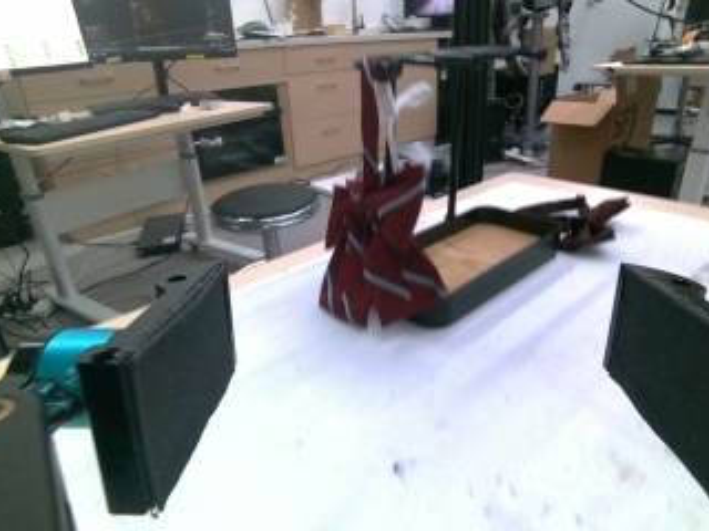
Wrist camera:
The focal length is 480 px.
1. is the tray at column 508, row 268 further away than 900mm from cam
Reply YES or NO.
NO
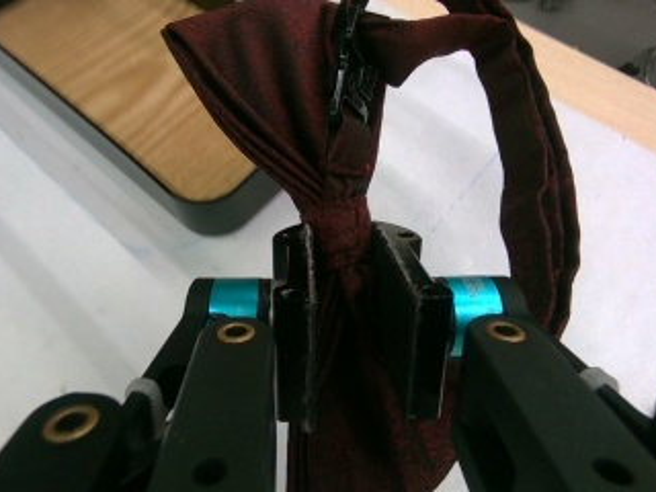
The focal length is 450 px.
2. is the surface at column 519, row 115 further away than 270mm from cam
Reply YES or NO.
NO
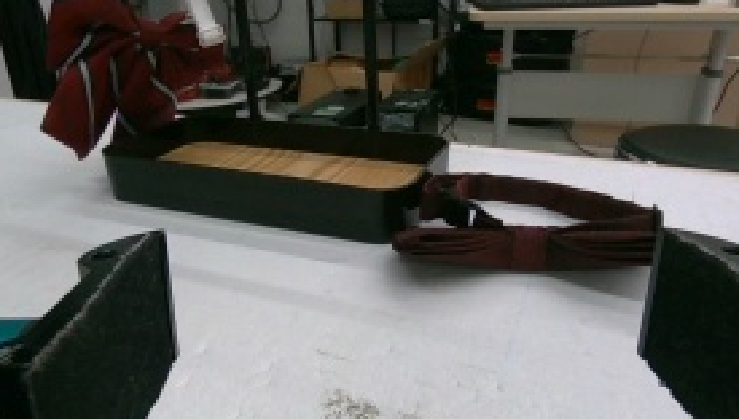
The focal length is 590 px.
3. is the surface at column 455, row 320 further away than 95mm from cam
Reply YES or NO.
YES
